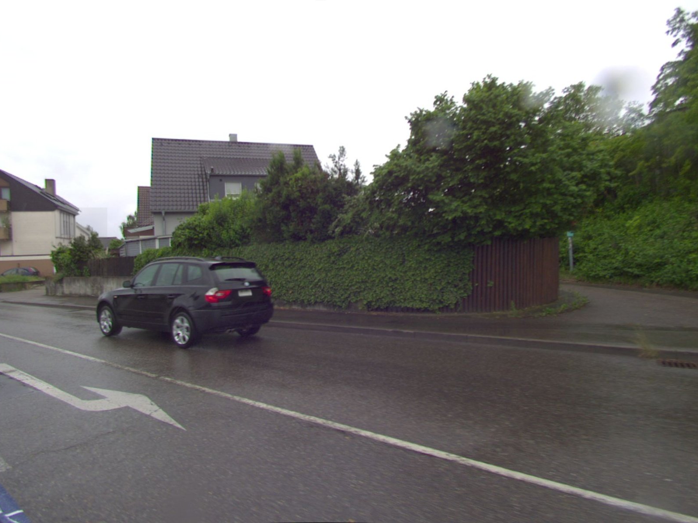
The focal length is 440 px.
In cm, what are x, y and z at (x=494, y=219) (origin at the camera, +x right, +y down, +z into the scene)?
(324, -91, 995)

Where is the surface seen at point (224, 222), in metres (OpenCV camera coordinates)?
(-4.05, -1.25, 13.89)

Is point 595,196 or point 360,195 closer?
point 595,196

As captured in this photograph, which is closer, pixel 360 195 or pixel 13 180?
pixel 360 195

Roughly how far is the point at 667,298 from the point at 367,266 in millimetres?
7382

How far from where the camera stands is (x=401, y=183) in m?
10.2

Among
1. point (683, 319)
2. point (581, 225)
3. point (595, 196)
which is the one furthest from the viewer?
point (581, 225)

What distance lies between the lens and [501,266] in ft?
34.2

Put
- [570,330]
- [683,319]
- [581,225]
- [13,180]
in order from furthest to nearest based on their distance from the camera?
[13,180] → [581,225] → [683,319] → [570,330]

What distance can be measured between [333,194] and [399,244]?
232 cm

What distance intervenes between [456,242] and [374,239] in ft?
6.64

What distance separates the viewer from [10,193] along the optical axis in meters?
41.4

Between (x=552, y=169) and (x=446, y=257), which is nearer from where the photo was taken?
(x=552, y=169)

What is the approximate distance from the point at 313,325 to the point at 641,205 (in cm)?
1372

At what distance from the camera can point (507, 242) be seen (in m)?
10.4

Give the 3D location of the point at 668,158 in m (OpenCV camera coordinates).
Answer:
(11.57, -3.64, 16.52)

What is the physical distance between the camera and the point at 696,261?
41.3 ft

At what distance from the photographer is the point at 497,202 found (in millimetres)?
10388

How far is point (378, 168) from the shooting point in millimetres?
10892

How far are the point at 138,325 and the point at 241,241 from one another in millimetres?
5510

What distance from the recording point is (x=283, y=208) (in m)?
12.6

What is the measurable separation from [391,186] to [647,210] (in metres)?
11.1

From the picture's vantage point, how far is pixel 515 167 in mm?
9690
